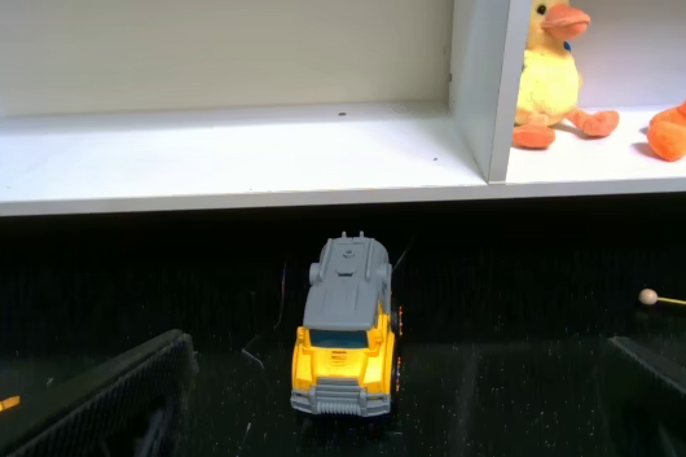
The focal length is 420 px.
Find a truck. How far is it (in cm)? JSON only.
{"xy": [346, 357], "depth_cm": 23.4}
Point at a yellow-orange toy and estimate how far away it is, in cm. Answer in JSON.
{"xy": [558, 21], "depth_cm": 32.6}
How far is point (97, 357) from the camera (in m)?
0.29
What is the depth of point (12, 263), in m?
0.39
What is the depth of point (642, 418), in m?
0.09
